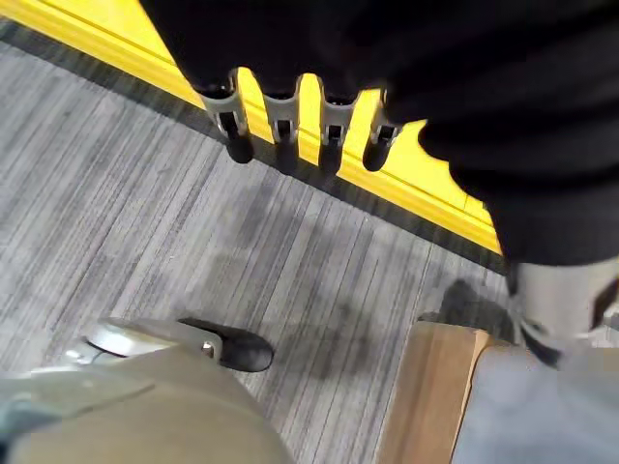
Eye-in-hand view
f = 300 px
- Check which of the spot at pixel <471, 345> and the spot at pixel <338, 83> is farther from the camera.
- the spot at pixel <471, 345>
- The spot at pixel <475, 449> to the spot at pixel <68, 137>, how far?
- approximately 86.9 cm
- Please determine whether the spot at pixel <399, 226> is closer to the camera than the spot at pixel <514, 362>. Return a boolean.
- false
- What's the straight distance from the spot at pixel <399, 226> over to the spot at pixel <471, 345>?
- approximately 28.3 cm
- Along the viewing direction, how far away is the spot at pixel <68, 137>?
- approximately 57.2 cm
